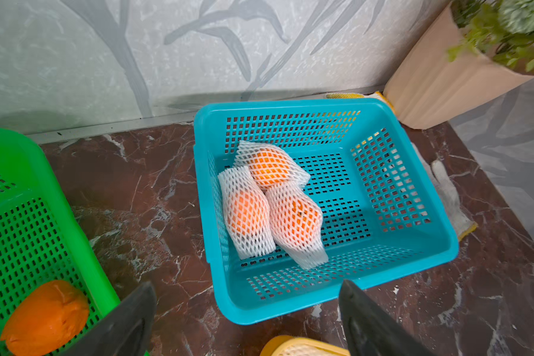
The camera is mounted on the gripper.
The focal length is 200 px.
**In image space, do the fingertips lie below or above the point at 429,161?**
below

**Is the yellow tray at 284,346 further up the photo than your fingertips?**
no

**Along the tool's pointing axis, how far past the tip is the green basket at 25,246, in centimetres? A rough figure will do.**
14 centimetres

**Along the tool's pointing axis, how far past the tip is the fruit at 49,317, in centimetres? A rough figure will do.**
6 centimetres

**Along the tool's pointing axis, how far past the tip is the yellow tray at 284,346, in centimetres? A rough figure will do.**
7 centimetres

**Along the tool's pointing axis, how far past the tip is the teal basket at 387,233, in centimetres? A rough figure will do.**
22 centimetres

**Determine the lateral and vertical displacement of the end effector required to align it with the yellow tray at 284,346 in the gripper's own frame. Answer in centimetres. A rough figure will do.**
5 centimetres to the right, 18 centimetres down

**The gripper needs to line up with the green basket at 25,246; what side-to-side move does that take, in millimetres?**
300 millimetres to the left

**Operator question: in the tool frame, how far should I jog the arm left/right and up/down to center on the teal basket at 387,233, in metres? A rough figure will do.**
0.26 metres to the right, 0.16 metres down

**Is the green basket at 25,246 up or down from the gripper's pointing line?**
down

